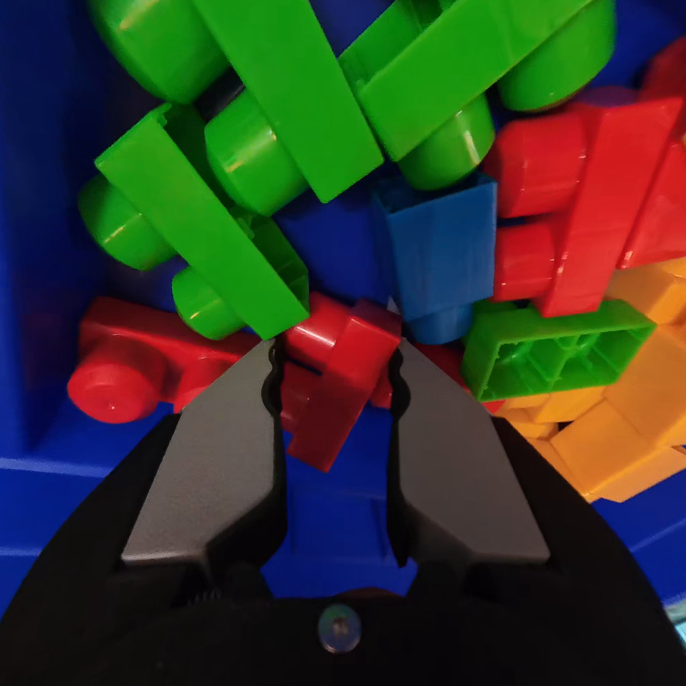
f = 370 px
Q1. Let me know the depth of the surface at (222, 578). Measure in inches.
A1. 2.4 in.

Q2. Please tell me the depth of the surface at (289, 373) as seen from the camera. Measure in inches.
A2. 5.6 in.

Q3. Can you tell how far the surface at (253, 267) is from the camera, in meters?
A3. 0.106 m.

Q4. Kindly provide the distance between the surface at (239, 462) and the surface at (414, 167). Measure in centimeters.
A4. 8.9 cm.

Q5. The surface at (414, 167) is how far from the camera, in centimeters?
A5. 10.7 cm.

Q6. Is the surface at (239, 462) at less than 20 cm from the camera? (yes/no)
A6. Yes.

